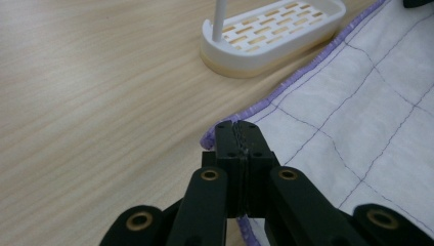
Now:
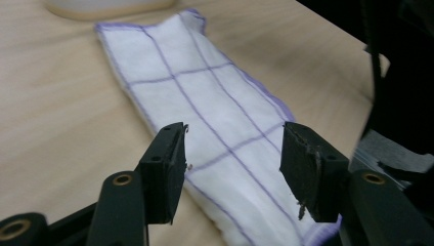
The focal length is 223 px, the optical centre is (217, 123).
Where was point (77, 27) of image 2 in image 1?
[246, 89]
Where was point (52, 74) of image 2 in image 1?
hidden
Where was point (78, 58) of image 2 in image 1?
hidden
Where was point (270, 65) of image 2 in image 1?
out of view
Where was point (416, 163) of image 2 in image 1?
out of view
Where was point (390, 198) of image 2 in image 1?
on the gripper
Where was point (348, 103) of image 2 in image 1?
out of view
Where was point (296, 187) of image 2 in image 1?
on the gripper
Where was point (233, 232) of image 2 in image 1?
out of view
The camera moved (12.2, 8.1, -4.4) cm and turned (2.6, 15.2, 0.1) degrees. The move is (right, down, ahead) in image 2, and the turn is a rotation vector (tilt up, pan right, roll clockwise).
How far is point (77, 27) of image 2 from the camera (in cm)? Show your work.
Same point in image 1: (246, 89)
Lens distortion: small
Without the rotation = (246, 89) rotated by (-2.6, -15.2, -0.1) degrees = (186, 99)
Parallax in x = 186 - 77 = 109 px
Pixels from centre = 186 - 217 = -31 px
Depth = (focal length × move right - pixels from centre × move ahead) / parallax = (223 × 12.2 - (-31) × (-4.4)) / 109 = (2720.6 - 136.4) / 109 = 2584.2 / 109 = 23.7 cm
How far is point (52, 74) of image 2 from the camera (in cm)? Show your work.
Same point in image 1: hidden, so can't triangulate
Estimated depth ≈ 18.8 cm
